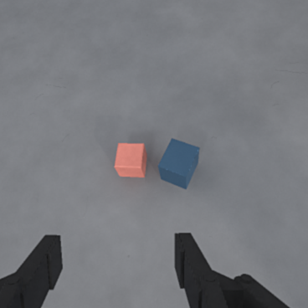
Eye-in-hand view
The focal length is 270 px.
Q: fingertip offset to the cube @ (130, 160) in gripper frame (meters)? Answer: right 0.006 m, up 0.014 m, forward 0.205 m
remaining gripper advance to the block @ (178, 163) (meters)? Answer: 0.179 m
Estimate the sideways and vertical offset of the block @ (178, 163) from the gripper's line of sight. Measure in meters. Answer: right 0.065 m, up 0.015 m
